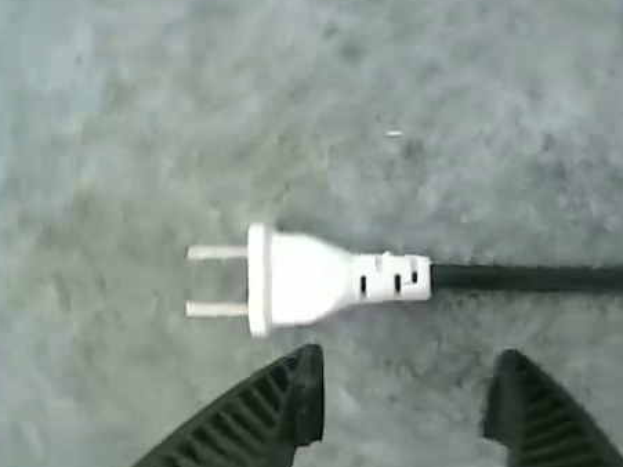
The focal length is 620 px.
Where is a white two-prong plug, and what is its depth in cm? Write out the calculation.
Pixel: (303, 277)
Edges: (308, 235), (308, 323)
Size in pixels = 323 − 235 = 88 px
True size ≈ 1.9 cm
Depth = focal length × true size / size in pixels = 620 × 1.9 / 88 = 13.4 cm
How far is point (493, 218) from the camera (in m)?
0.138
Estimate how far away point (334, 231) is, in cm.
14.3
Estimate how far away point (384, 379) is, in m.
0.143
